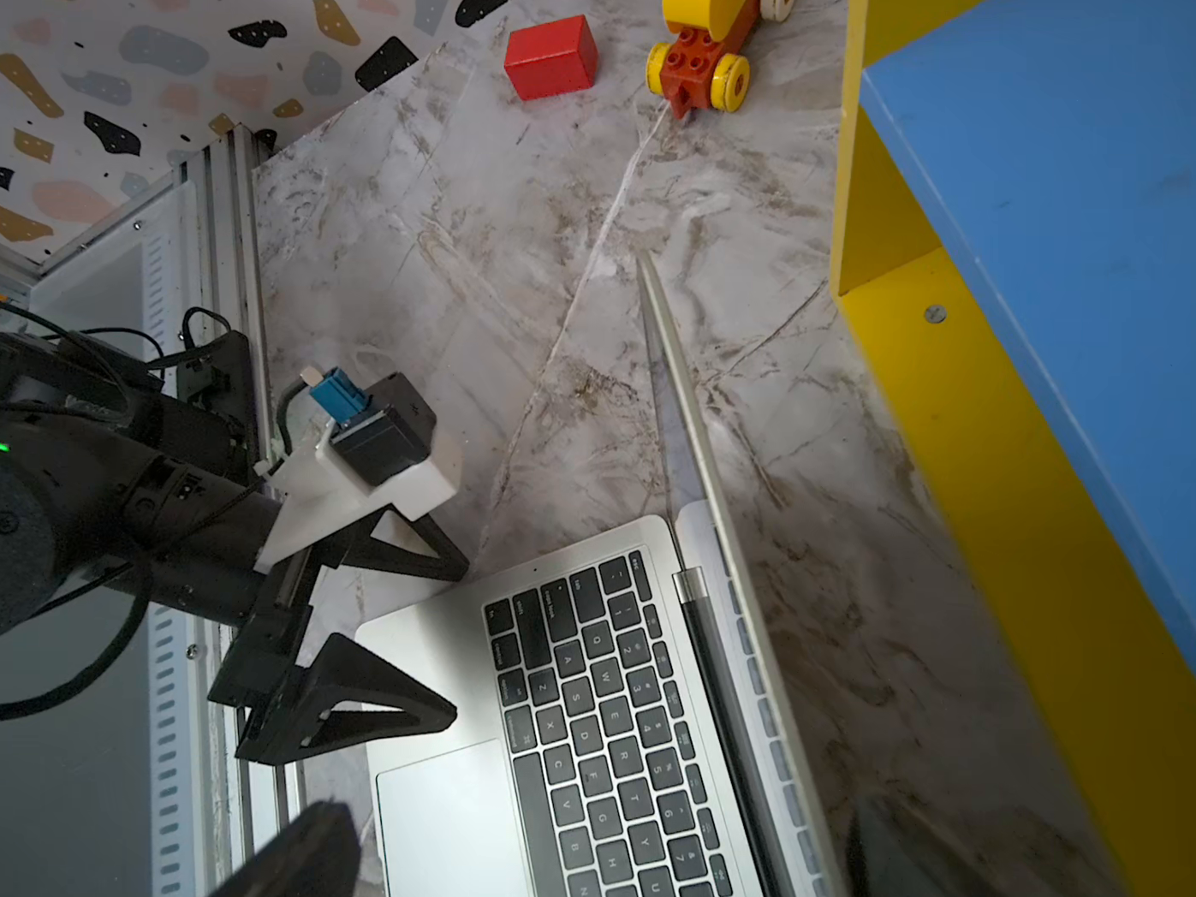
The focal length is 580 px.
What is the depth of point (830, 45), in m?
0.356
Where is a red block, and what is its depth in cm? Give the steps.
Pixel: (550, 62)
Edge pixels: (506, 70), (596, 48)
Apparent size = sqrt((596 - 506)^2 + (70 - 48)^2) = 93 px
True size: about 6.4 cm
Depth = focal length * true size / apparent size = 580 * 6.4 / 93 = 39.9 cm
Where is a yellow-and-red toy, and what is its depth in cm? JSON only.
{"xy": [698, 73], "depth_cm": 34.9}
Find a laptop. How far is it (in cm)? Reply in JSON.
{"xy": [612, 869], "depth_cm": 29.0}
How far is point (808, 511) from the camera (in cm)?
30.2
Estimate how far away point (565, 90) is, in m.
0.417
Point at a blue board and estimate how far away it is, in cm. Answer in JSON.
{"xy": [1166, 163], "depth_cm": 15.2}
